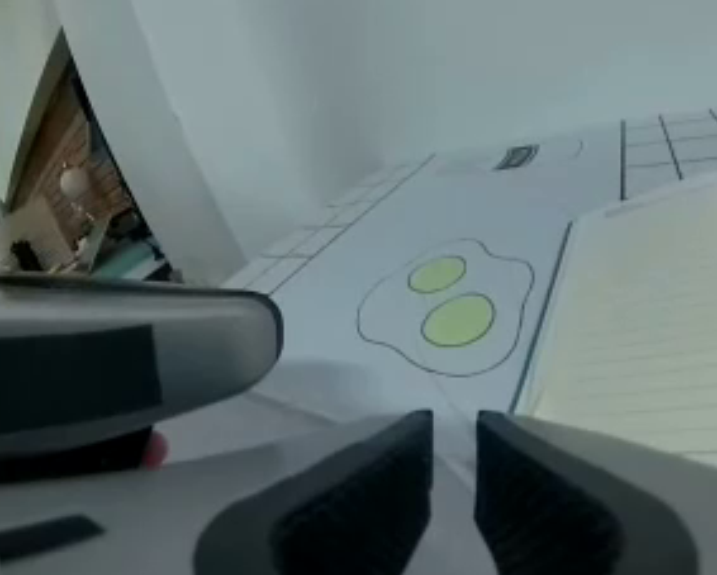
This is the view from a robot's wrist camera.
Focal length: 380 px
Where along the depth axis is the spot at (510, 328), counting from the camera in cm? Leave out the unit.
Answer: 20.0
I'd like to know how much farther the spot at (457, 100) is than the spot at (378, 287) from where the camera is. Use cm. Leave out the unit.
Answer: 21.9
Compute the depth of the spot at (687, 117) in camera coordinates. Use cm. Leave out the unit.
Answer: 32.3
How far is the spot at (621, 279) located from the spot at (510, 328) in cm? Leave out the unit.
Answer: 7.2
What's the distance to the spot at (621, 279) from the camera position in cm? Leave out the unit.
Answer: 18.6
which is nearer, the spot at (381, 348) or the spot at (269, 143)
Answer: spot at (381, 348)
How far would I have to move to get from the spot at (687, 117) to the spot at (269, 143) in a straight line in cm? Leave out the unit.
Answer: 72.2
